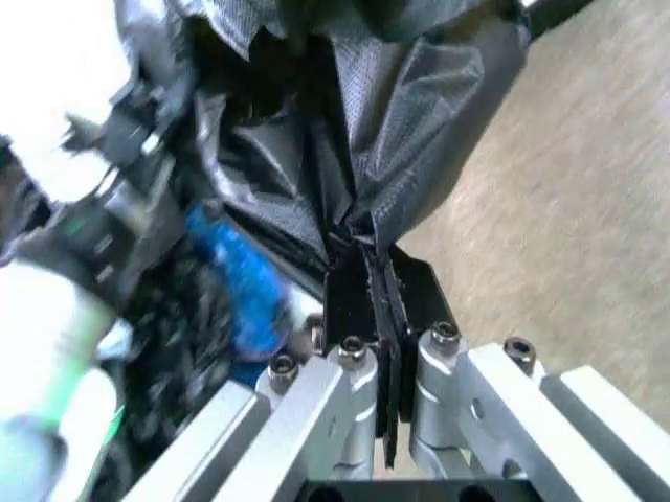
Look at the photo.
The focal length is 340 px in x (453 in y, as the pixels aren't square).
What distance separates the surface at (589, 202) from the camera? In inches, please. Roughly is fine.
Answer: 18
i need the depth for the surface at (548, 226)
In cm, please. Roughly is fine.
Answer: 48
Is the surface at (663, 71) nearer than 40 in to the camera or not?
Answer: Yes.
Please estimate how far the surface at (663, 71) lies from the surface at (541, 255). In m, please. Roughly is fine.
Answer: 0.22
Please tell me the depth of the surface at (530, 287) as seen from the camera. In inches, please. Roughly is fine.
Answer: 18
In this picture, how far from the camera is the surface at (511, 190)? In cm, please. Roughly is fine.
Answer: 52
